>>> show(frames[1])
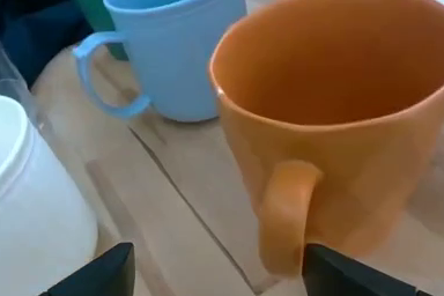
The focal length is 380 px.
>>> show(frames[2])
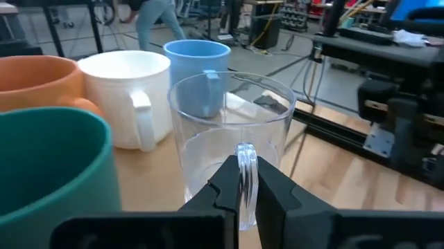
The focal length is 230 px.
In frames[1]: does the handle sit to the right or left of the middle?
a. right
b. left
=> a. right
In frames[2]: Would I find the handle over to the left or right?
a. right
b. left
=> b. left
